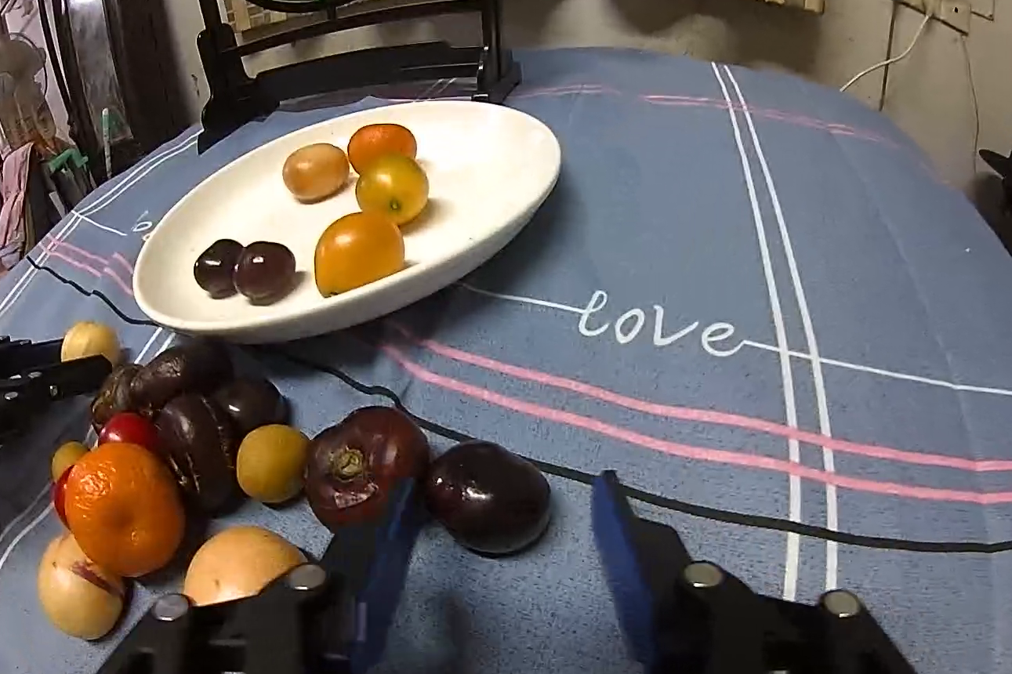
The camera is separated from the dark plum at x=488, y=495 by 122 mm.
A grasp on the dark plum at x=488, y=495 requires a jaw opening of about 37 mm.
